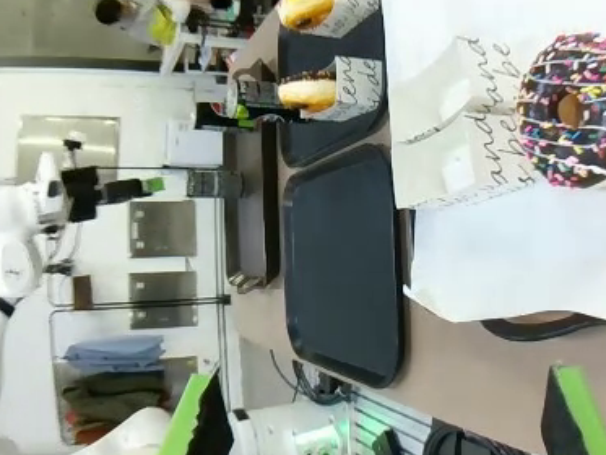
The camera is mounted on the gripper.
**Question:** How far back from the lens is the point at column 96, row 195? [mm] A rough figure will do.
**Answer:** ~923 mm

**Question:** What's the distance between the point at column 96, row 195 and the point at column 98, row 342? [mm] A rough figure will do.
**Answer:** ~3134 mm

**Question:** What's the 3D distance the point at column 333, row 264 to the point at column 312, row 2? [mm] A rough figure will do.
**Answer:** ~318 mm

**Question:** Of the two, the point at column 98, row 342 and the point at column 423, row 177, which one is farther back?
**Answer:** the point at column 98, row 342

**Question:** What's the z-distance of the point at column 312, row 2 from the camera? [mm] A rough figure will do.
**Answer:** ~625 mm

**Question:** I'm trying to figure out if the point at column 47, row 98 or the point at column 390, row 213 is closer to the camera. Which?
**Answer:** the point at column 390, row 213

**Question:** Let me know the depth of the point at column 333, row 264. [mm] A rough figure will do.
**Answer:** ~734 mm

